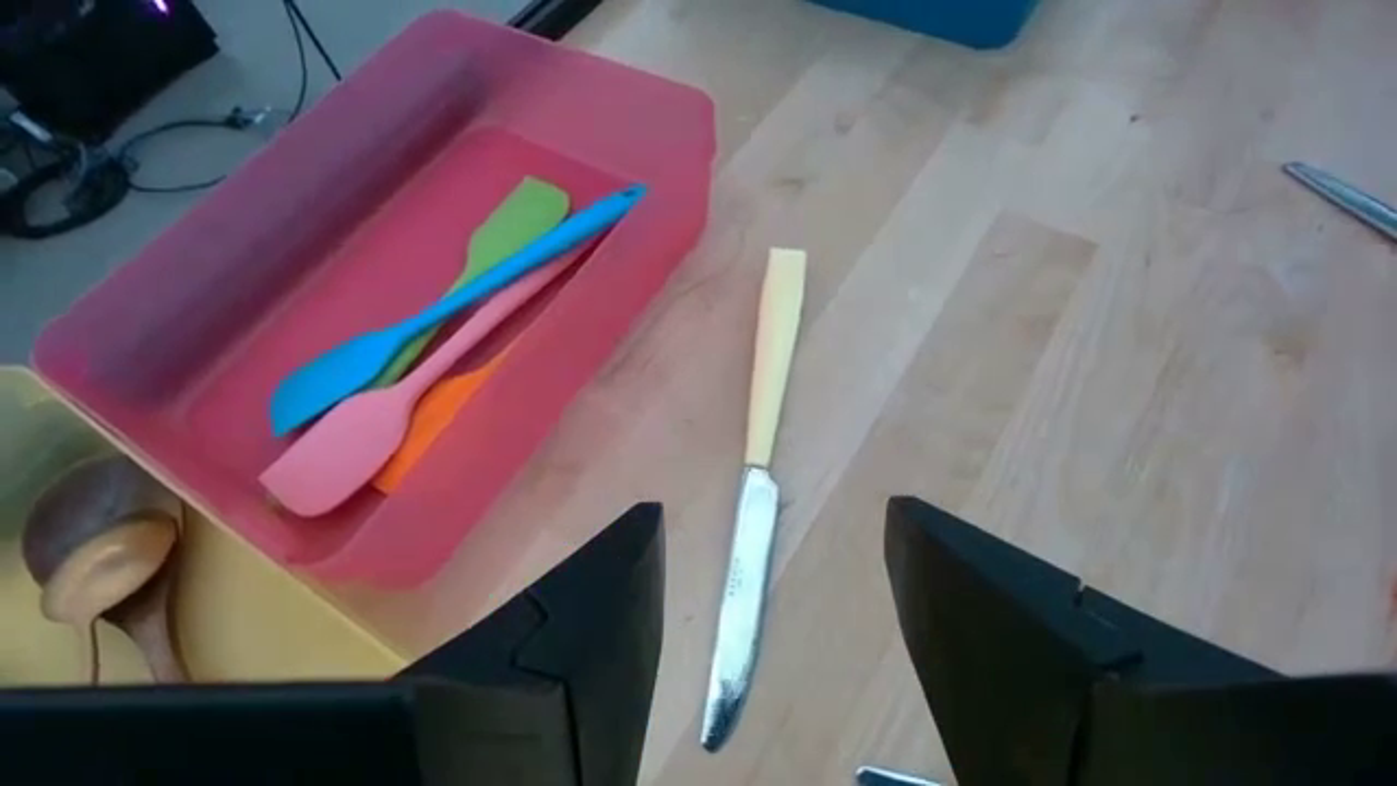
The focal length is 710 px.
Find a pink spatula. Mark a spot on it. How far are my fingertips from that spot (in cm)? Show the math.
Where the fingertips would meet: at (769, 524), depth: about 11.0 cm
Pink spatula: at (328, 466), depth: about 30.4 cm
Forward = object depth - fingertip depth = 30.4 - 11.0 = 19.4 cm
Right of the fingertips: about -17.2 cm
Down from the fingertips: about 0.9 cm
Straight-line distance = sqrt(forward^2 + right^2 + down^2) = sqrt(19.4^2 + (-17.2)^2 + 0.9^2) = 25.9 cm
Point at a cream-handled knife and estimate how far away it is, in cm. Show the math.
Location: (782, 287)
Edges: (723, 741), (790, 249)
Apparent span = sqrt((790 - 723)^2 + (741 - 249)^2) = 497 px
Physical span: about 21.1 cm
Distance from the camera = focal length * physical span / apparent span = 710 * 21.1 / 497 = 30.1 cm
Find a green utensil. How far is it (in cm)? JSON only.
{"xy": [531, 210], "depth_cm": 37.6}
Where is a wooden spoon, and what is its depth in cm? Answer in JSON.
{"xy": [103, 516], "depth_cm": 29.9}
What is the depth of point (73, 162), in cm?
180.5
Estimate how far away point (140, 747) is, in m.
0.036
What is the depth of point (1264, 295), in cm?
31.2
